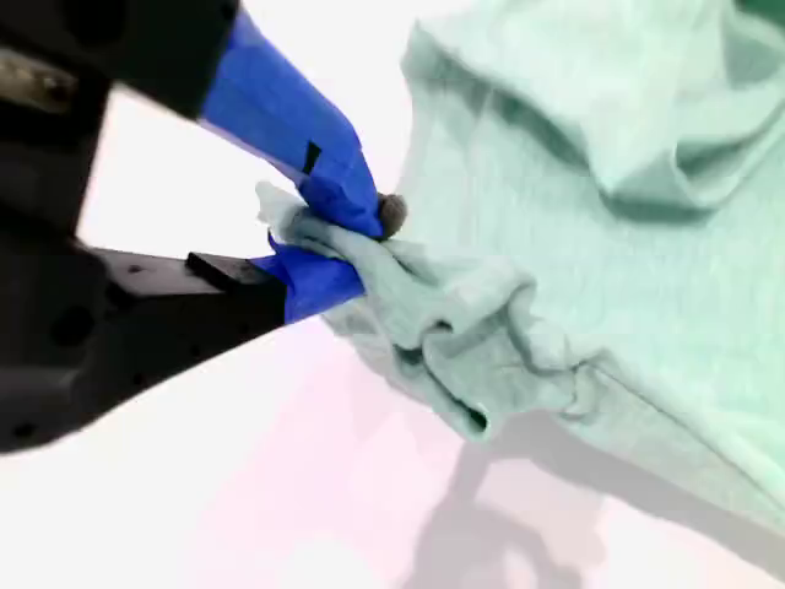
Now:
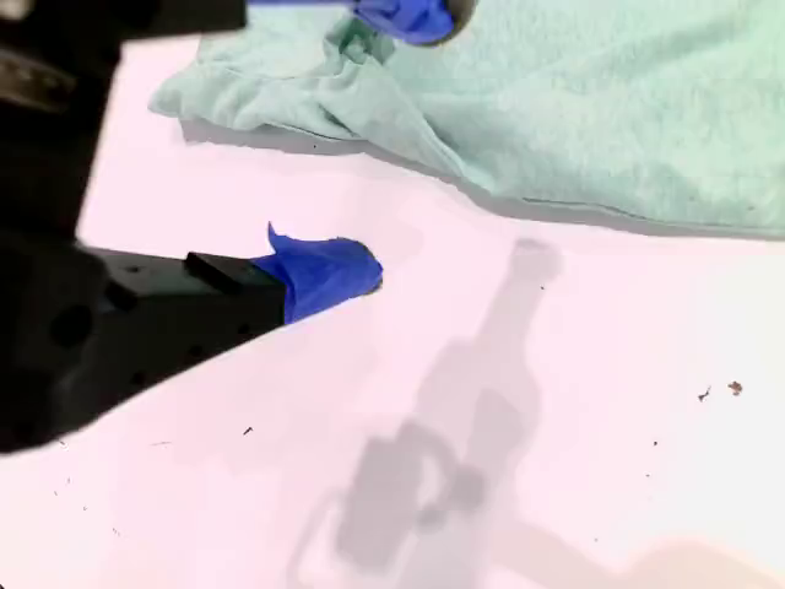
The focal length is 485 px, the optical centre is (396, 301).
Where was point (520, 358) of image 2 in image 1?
out of view
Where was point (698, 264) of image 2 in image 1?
out of view
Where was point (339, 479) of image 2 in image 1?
out of view
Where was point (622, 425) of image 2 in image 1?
out of view
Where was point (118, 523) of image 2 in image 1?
out of view
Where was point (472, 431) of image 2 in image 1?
out of view
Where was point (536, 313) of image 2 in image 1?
out of view
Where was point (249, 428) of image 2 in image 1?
out of view
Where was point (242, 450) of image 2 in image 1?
out of view
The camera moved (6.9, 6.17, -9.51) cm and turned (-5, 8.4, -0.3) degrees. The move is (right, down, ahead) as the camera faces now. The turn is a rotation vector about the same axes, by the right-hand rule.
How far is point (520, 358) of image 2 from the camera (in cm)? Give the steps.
In image 1: out of view, so can't triangulate
Estimated depth ≈ 14.2 cm
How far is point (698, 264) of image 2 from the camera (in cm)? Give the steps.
In image 1: out of view, so can't triangulate
Estimated depth ≈ 12.0 cm
